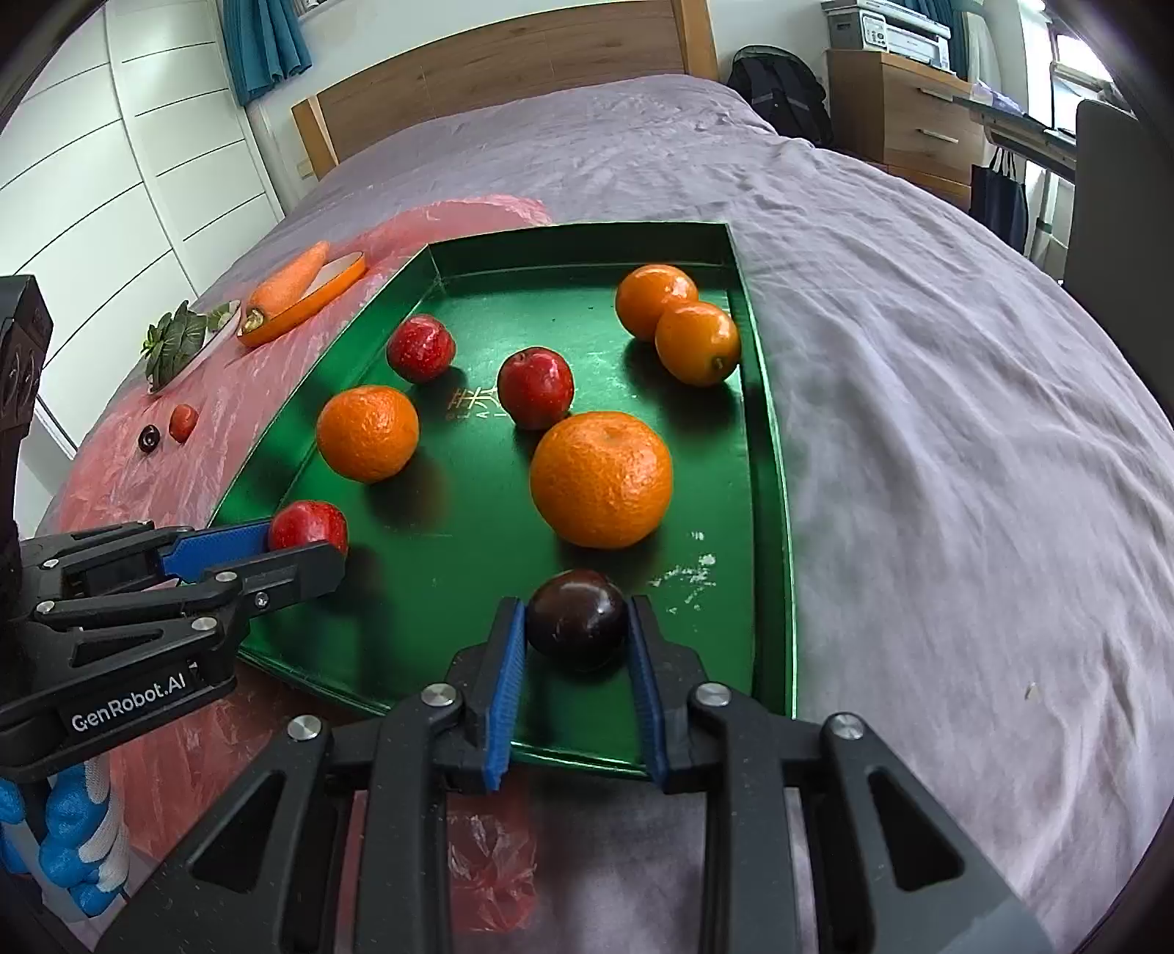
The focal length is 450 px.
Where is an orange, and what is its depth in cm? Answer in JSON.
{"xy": [601, 468], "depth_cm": 12.9}
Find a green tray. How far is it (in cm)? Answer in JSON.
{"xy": [446, 538], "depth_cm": 16.3}
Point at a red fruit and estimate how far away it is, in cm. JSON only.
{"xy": [536, 385], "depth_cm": 17.2}
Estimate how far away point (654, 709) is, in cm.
7.6
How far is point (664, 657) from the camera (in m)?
0.090
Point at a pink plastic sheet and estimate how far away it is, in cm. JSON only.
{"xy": [499, 853], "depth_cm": 7.9}
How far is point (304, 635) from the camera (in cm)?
14.5
